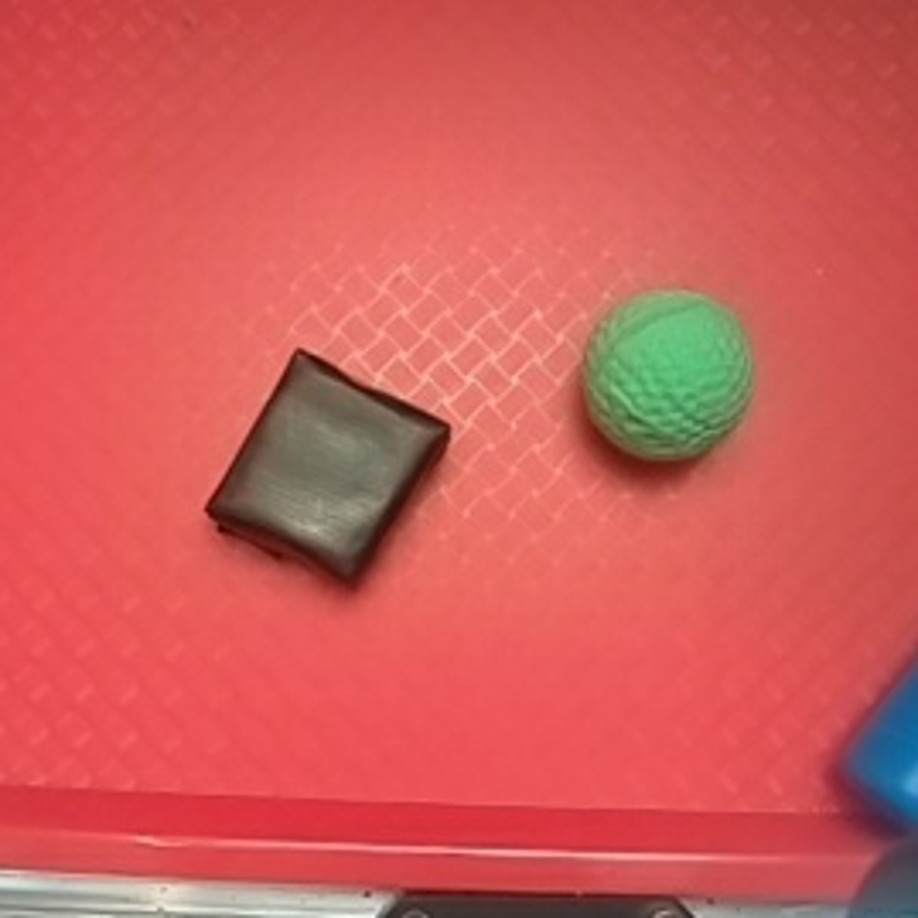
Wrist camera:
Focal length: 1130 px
Tapping the green ball on its right edge sends it which way, away from the centre or toward the centre of the image?
=> toward the centre
To blur out the green ball for privacy, which half of the image should I blur, right or left?
=> right
